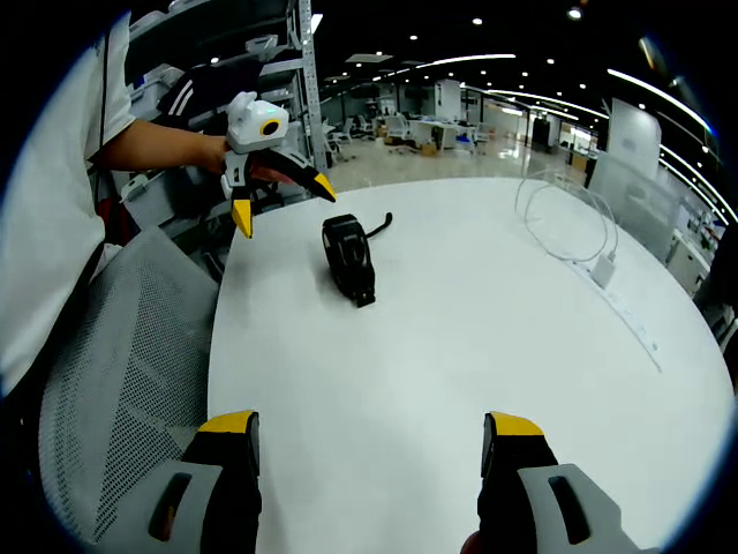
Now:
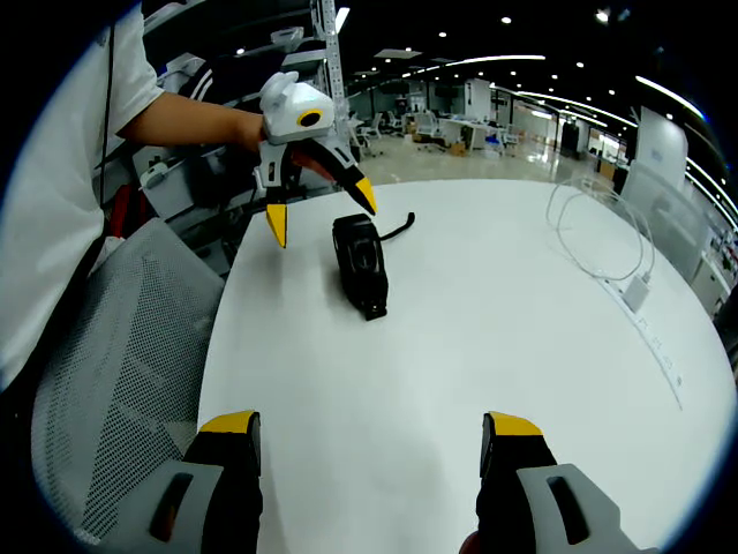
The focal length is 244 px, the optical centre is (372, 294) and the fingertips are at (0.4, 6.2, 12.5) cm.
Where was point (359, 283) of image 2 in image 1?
[349, 275]
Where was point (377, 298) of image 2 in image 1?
[366, 287]
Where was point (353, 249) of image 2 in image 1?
[343, 245]
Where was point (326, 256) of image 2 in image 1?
[315, 255]
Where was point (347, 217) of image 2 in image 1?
[335, 217]
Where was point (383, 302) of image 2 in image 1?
[371, 290]
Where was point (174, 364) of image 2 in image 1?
[178, 366]
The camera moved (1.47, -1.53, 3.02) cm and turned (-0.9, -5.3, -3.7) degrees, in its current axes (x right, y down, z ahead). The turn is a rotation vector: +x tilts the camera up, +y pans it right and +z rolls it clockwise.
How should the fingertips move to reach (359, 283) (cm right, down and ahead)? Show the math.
Match in image 1: (349, 275)
Lens distortion: small
With the camera's turn undone = (349, 275) rotated by (0.9, 5.3, 3.7) degrees = (373, 271)
Shift in x = 373 - 359 = 14 px
Pixels from centre = 373 - 372 = 1 px
Depth = (focal length · move right - pixels from centre · move ahead) / shift = (244 · 1.47 - 1 · 3.02) / 14 = (358.68 - 3.02) / 14 = 355.66 / 14 = 25.4 cm
Right of the camera = (x - centre x) · depth / focal length = (359 - 372) · 25.4 / 244 = -1.4 cm
Down from the camera = (y - centre y) · depth / focal length = (283 - 294) · 25.4 / 244 = -1.1 cm
Offset = (right, down, depth) - fingertips = (-1.4, -1.1, 25.4) - (0.4, 6.2, 12.5) = (-1.8, -7.3, 12.9) cm
Between the fingers? no
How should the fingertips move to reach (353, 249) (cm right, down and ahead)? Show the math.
Match in image 1: (343, 245)
Lens distortion: small
With the camera's turn undone = (343, 245) rotated by (0.9, 5.3, 3.7) degrees = (369, 240)
Shift in x = 369 - 353 = 16 px
Pixels from centre = 369 - 372 = -3 px
Depth = (focal length · move right - pixels from centre · move ahead) / shift = (244 · 1.47 - (-3) · 3.02) / 16 = (358.68 - (-9.06)) / 16 = 367.74 / 16 = 23.0 cm
Right of the camera = (x - centre x) · depth / focal length = (353 - 372) · 23.0 / 244 = -1.8 cm
Down from the camera = (y - centre y) · depth / focal length = (249 - 294) · 23.0 / 244 = -4.2 cm
Offset = (right, down, depth) - fingertips = (-1.8, -4.2, 23.0) - (0.4, 6.2, 12.5) = (-2.2, -10.4, 10.5) cm
Between the fingers? no
